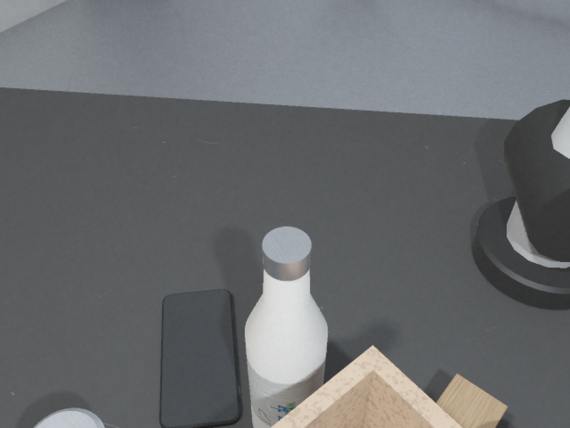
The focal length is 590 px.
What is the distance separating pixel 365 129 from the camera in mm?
814

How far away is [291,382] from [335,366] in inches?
5.81

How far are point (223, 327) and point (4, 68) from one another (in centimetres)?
225.0

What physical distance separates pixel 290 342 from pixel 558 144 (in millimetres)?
315

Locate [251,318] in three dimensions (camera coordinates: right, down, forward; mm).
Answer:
(-23, 74, 413)

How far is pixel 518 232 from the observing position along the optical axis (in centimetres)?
60.1

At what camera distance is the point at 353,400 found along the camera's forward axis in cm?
37.5

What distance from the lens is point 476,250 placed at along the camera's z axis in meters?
0.64

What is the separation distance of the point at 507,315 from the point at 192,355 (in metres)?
0.32

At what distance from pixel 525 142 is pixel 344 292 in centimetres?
23.4

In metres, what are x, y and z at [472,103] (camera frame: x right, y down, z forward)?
(0.717, -0.421, 2.243)

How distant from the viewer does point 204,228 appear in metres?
0.68

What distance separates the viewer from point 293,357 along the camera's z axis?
1.311 feet

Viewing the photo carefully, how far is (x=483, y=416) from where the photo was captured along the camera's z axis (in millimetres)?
462

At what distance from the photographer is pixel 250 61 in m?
2.45

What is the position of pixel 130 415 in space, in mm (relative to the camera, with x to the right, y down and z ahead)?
(-138, 179, 524)

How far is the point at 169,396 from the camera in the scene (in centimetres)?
52.7

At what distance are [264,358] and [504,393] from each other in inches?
10.30
